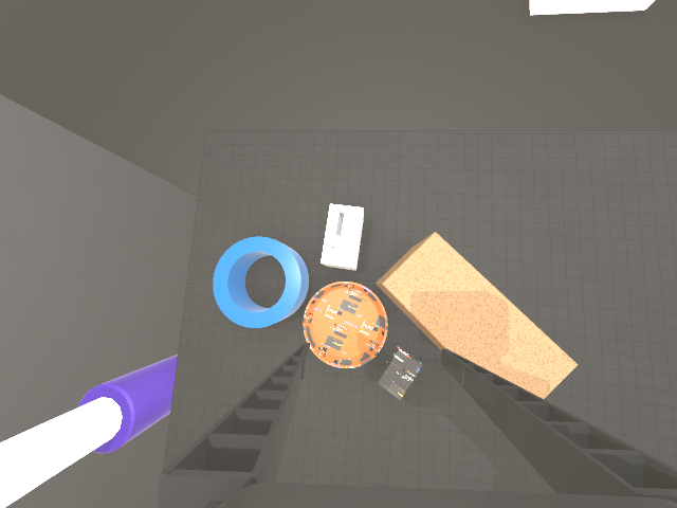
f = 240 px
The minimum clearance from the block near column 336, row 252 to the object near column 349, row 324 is 16 mm.
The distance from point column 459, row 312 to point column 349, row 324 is 152 mm.
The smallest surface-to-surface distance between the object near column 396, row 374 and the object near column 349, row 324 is 19 mm.
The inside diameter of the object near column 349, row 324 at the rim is 107 mm.
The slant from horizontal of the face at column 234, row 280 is 90°.
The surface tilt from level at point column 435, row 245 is 0°.
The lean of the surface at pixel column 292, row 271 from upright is 89°.
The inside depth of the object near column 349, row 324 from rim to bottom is 14 mm.
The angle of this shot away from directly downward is 8°.
